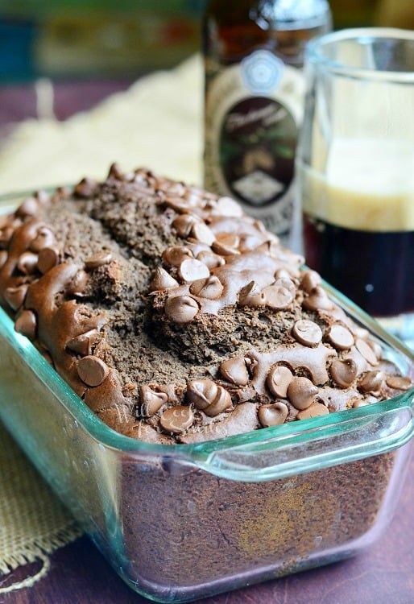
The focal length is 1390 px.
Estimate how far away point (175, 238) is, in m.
0.52
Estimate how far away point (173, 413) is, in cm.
46.1
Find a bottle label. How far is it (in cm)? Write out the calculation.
Position in the image: (254, 135)
Endpoints: (253, 53), (267, 227)
Apparent span = sqrt((267 - 253)^2 + (227 - 53)^2) = 175 px
Physical span: about 8.5 cm
Depth = focal length * physical span / apparent span = 1390 * 8.5 / 175 = 67.5 cm
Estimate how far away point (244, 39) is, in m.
0.66
